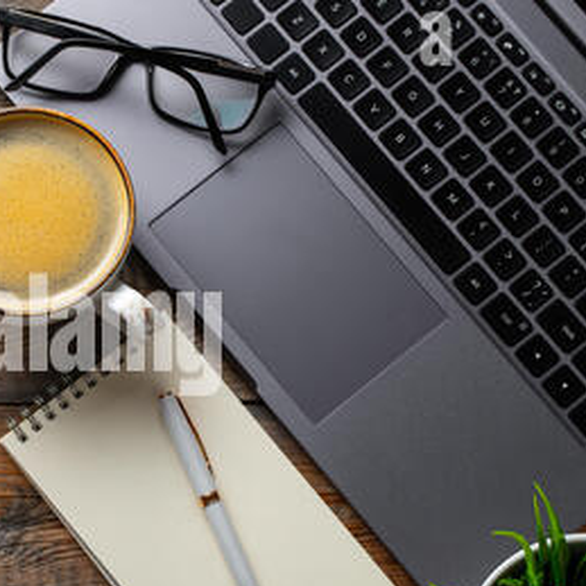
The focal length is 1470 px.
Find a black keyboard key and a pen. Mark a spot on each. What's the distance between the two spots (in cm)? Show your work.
Black keyboard key: pixel (385, 179), depth ≈ 69.1 cm
Pen: pixel (213, 507), depth ≈ 70.3 cm
Offset in the image plane ≈ 17.4 cm
Depth offset = 70.3 − 69.1 = 1.2 cm
Straight-line distance = √(offset in the image plane² + depth offset²) = √(17.4² + 1.2²) = 17.4 cm
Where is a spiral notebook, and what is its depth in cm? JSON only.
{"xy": [177, 541], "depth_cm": 70.7}
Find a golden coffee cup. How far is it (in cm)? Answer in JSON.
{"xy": [26, 211], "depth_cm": 67.6}
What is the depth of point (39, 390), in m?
0.724
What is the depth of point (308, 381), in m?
0.693
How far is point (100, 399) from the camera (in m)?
0.715
